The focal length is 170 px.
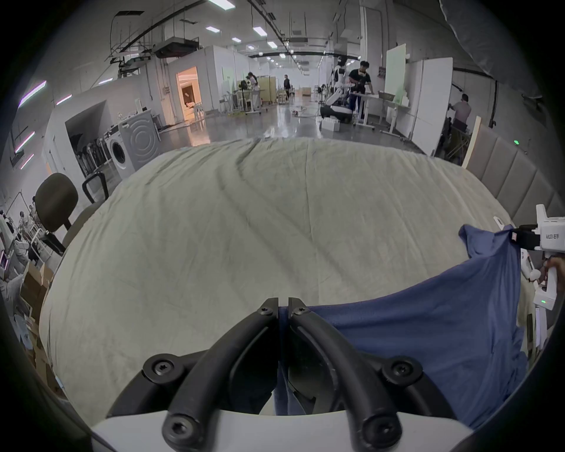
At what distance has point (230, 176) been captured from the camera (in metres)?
0.457

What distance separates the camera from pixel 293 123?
308.9 centimetres

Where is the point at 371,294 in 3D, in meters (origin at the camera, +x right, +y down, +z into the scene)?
(0.129, 0.098, 0.209)

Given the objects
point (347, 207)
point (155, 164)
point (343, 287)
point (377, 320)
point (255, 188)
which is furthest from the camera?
point (155, 164)

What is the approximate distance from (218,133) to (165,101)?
14.993 feet

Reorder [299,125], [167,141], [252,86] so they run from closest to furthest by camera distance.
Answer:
1. [299,125]
2. [167,141]
3. [252,86]

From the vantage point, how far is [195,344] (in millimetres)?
166

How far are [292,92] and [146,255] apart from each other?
7.090m

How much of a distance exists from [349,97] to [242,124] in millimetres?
2554

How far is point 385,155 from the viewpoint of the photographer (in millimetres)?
573

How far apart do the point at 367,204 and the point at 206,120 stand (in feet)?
19.590

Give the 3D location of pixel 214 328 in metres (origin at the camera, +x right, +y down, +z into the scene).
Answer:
(-0.091, 0.135, 0.184)

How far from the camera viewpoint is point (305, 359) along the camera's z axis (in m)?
0.069

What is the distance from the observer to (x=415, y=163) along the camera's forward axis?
54.5 cm

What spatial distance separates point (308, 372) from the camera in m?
0.066

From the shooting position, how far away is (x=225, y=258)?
0.263m

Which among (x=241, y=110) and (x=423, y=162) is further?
(x=241, y=110)

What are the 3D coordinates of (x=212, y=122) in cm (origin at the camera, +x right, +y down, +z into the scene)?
(-204.2, -304.8, 401.6)

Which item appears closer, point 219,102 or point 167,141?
point 167,141

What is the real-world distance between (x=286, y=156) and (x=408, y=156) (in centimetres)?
57.4

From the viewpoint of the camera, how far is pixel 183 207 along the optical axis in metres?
0.366

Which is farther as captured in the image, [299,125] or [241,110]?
[241,110]

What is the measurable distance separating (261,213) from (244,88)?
6.081 m
